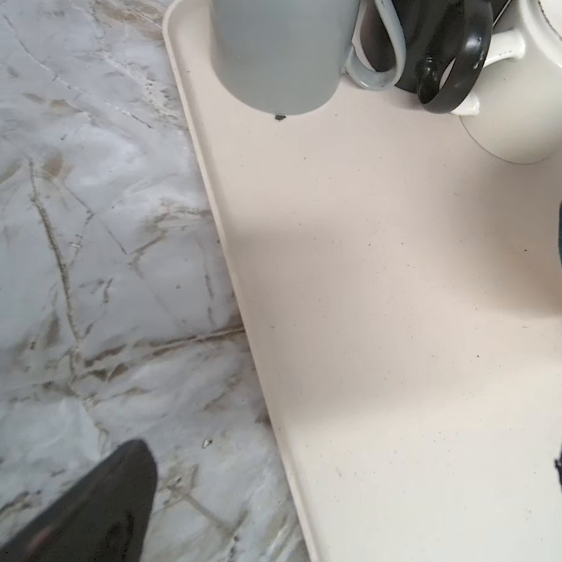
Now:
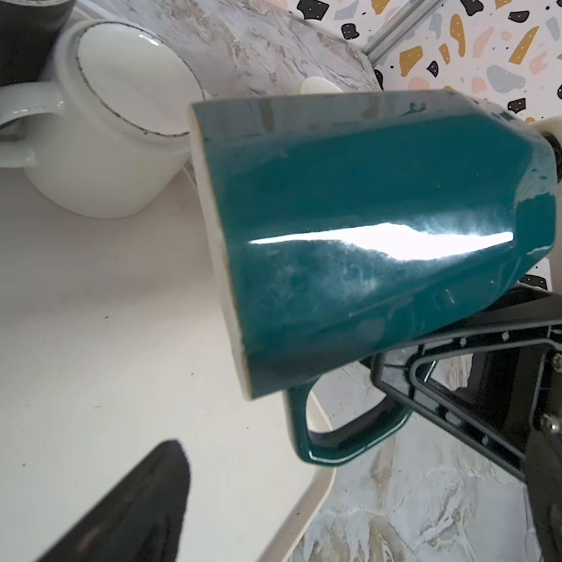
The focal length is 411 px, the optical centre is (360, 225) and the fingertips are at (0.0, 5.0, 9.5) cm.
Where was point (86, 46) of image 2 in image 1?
out of view
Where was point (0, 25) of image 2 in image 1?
out of view
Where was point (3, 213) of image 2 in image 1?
[450, 155]
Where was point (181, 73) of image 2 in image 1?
out of view
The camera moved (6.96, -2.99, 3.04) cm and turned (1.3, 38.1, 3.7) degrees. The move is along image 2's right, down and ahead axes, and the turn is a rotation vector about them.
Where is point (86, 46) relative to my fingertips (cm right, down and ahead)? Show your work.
Match in image 1: out of view, so can't triangulate
Depth by eye ≈ 20.3 cm
Right of the camera ≈ -13.6 cm
Down from the camera ≈ -8.3 cm
Offset = (right, down, depth) - fingertips = (-13.6, -8.3, 20.3) - (0.0, 5.0, 9.5) = (-13.6, -13.3, 10.8) cm
Would closing now pinch that exact spot? no
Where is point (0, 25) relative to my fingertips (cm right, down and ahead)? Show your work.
Match in image 1: out of view, so can't triangulate
Depth by eye ≈ 17.3 cm
Right of the camera ≈ -15.2 cm
Down from the camera ≈ -7.9 cm
Offset = (right, down, depth) - fingertips = (-15.2, -7.9, 17.3) - (0.0, 5.0, 9.5) = (-15.2, -12.9, 7.8) cm
Would closing now pinch that exact spot? no
